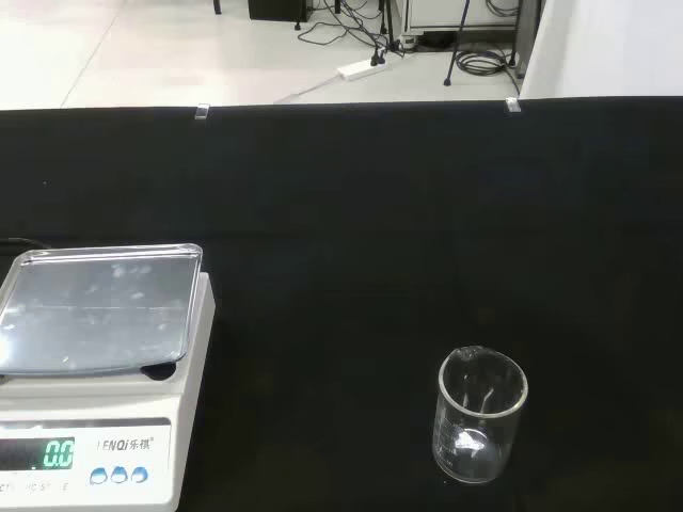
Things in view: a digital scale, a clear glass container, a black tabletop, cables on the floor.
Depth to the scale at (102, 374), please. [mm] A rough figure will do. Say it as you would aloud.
Five hundred fifty-two millimetres
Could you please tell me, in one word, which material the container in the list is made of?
Glass
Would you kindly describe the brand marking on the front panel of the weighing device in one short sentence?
It reads "LENQi" in dark letters, followed by Chinese characters.
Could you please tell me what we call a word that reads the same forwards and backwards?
A palindrome
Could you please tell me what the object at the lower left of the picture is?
A digital scale
